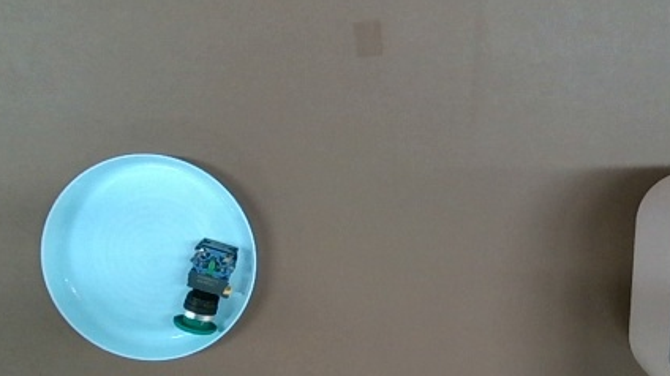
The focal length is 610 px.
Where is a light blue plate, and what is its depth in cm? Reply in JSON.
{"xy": [125, 229], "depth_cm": 54.0}
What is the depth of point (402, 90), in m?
0.533
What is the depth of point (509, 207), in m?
0.553
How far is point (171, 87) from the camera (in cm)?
52.5
